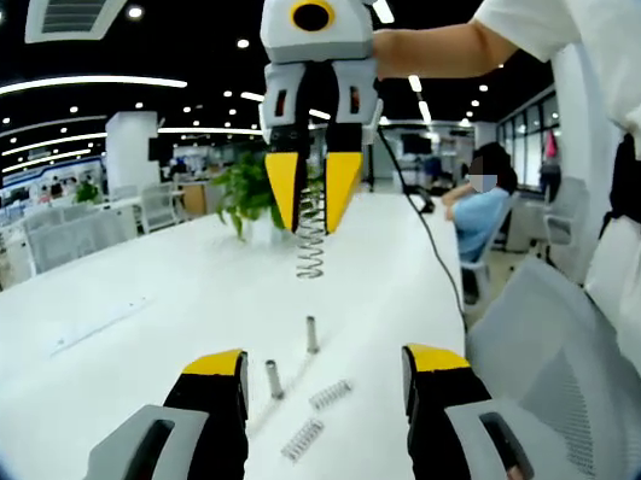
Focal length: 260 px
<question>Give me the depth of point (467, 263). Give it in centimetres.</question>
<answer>That's 99.9 cm.</answer>
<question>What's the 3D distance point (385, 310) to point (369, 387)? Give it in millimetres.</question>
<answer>179 mm or so.</answer>
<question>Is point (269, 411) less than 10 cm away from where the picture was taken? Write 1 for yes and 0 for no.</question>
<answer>0</answer>
